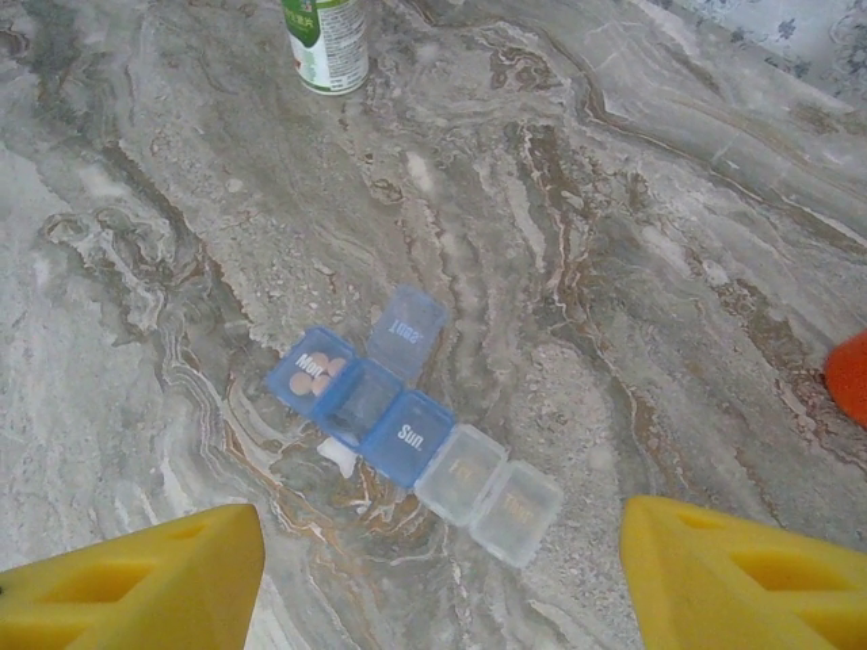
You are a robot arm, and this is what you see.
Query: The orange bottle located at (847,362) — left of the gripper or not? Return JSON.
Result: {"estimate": false}
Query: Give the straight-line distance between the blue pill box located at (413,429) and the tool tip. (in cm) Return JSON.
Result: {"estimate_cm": 14.7}
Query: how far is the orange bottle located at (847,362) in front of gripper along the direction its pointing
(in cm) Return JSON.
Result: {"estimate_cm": 16.4}
